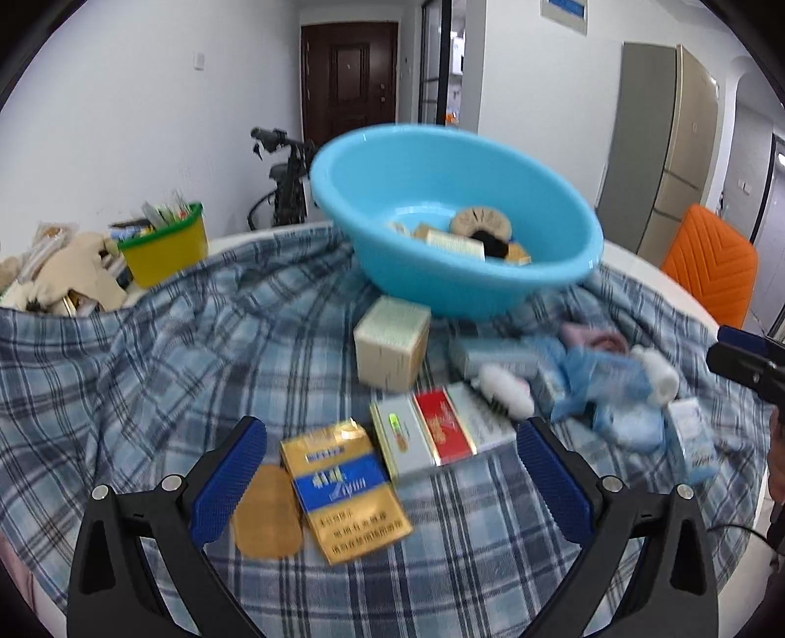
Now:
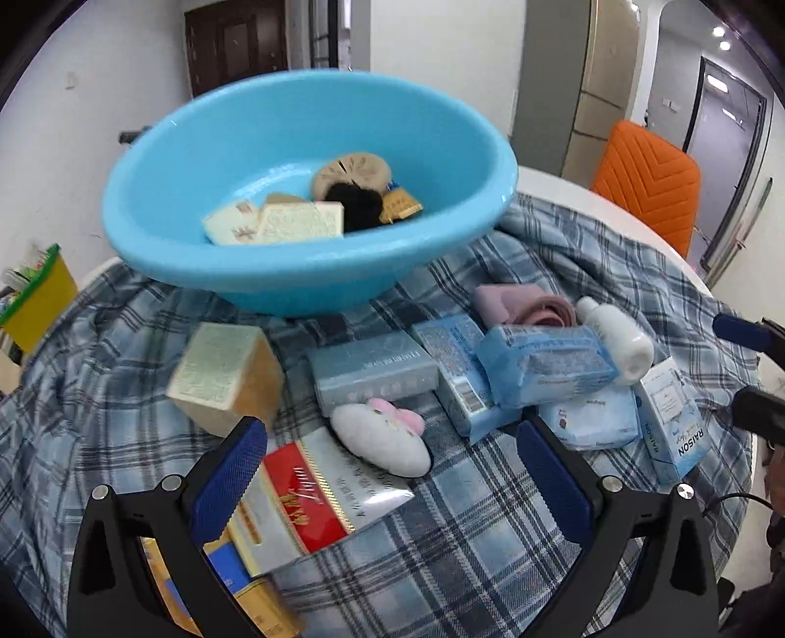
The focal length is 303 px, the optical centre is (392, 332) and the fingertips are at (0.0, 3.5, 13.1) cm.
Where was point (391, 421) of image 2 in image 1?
[515, 380]
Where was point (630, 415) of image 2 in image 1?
[658, 428]
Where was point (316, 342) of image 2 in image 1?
[452, 335]
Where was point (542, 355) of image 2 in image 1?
[604, 365]
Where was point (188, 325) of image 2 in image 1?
[344, 300]
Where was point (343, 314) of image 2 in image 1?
[473, 320]
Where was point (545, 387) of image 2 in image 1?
[603, 388]
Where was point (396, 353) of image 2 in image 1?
[512, 348]
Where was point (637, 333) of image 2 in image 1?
[668, 367]
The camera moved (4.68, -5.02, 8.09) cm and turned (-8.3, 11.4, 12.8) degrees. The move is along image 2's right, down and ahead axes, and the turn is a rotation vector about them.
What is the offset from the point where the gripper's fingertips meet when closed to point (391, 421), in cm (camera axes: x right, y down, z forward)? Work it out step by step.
Match in image 1: (515, 380)
Lens distortion: small
With the camera's turn undone = (515, 380) rotated by (8.3, -11.4, -12.8) degrees = (451, 314)
Shift in y = 314 − 421 = -107 px
Pixels from centre = 314 − 332 = -18 px
Depth = (focal length × move down − pixels from centre × move ahead) / shift = (303 × (-5.02) − (-18) × 8.09) / (-107) = (-1521.06 − (-145.62)) / (-107) = -1375.44 / (-107) = 12.9 cm
Right of the camera = (x − centre x) × depth / focal length = (391 − 392) × 12.9 / 303 = 0.0 cm
Down from the camera = (y − centre y) × depth / focal length = (421 − 332) × 12.9 / 303 = 3.8 cm
From the fingertips = (right, down, depth) − fingertips = (0.0, 3.8, 12.9) − (0.0, 3.5, 13.1) = (0.0, 0.3, -0.2) cm
Is that point where the fingertips would close? yes
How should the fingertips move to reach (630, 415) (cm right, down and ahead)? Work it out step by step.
Match in image 1: (658, 428)
Lens distortion: too large to triangulate
Estimated depth ≈ 14.9 cm
Right of the camera ≈ 15.9 cm
Down from the camera ≈ 5.6 cm
From the fingertips = (right, down, depth) − fingertips = (15.9, 5.6, 14.9) − (0.0, 3.5, 13.1) = (15.9, 2.1, 1.8) cm
Is that point where the fingertips would close? no
